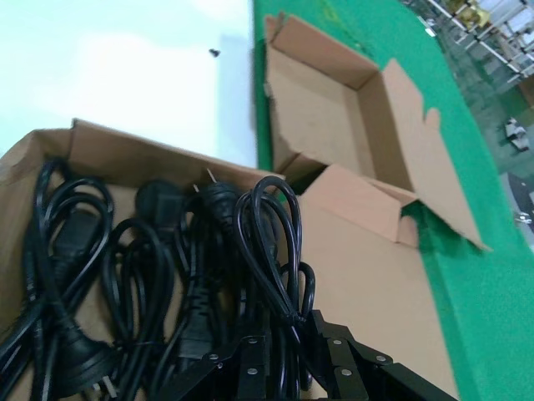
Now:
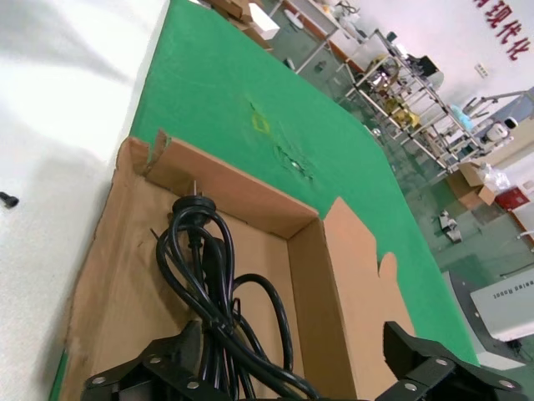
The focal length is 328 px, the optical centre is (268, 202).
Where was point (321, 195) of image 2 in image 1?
[380, 67]
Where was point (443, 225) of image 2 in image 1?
[509, 133]
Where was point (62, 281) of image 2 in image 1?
[247, 91]
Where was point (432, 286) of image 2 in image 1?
[471, 140]
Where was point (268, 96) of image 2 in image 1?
out of view
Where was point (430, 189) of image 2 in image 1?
[498, 97]
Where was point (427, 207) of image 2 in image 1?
[492, 116]
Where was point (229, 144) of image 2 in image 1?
hidden
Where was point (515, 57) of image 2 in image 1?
out of view
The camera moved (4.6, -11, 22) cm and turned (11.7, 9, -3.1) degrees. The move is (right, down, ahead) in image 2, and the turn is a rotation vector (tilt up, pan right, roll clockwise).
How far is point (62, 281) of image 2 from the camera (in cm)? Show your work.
Same point in image 1: (247, 91)
Lens distortion: small
Corrected for the turn = (247, 91) rotated by (-11.7, -9, 3.1) degrees = (201, 158)
Shift in x = 201 - 62 = 139 px
Pixels from centre = 201 - 268 = -67 px
Depth = (focal length × move right - pixels from centre × move ahead) / shift = (328 × 4.6 - (-67) × 22) / 139 = (1508.8 - (-1474)) / 139 = 2982.8 / 139 = 21.5 cm
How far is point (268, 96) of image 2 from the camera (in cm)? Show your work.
Same point in image 1: out of view, so can't triangulate
Estimated depth ≈ 58.1 cm
